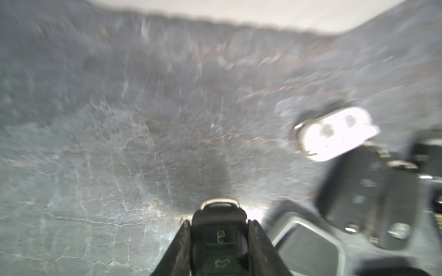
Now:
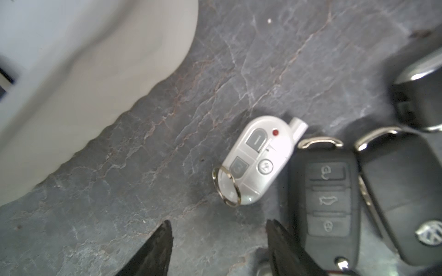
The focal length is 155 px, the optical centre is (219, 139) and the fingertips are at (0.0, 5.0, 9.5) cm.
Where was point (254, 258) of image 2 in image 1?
[281, 206]
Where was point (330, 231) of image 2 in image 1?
[356, 204]
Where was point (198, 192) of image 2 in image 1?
[275, 131]
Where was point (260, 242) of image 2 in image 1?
[292, 195]
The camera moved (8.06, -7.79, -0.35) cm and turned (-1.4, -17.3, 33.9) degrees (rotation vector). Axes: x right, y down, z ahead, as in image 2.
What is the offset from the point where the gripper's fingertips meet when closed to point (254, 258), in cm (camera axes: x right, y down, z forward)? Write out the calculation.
In image 1: (281, 206)
Lens distortion: small
Corrected for the turn = (281, 206) rotated by (1.4, 17.3, -33.9) degrees = (377, 145)
Disparity in x = 377 − 254 = 123 px
Pixels from centre = 377 − 219 = 158 px
Depth = (focal length × move right − pixels from centre × move ahead) / disparity = (155 × 8.06 − 158 × (-0.35)) / 123 = (1249.3 − (-55.3)) / 123 = 1304.6 / 123 = 10.6 cm
Right of the camera ≈ 2.5 cm
Down from the camera ≈ 7.7 cm
From the fingertips = (right, down, depth) − fingertips = (2.5, 7.7, 10.6) − (0.0, 5.0, 9.5) = (2.5, 2.7, 1.1) cm
Between the fingers? no
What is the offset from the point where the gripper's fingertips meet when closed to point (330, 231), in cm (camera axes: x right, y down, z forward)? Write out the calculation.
In image 1: (356, 204)
Lens distortion: small
Corrected for the turn = (356, 204) rotated by (1.4, 17.3, -33.9) degrees = (495, 83)
Disparity in x = 495 − 330 = 165 px
Pixels from centre = 495 − 219 = 276 px
Depth = (focal length × move right − pixels from centre × move ahead) / disparity = (155 × 8.06 − 276 × (-0.35)) / 165 = (1249.3 − (-96.6)) / 165 = 1345.9 / 165 = 8.2 cm
Right of the camera ≈ 5.9 cm
Down from the camera ≈ 4.6 cm
From the fingertips = (right, down, depth) − fingertips = (5.9, 4.6, 8.2) − (0.0, 5.0, 9.5) = (5.9, -0.4, -1.3) cm
Between the fingers? no
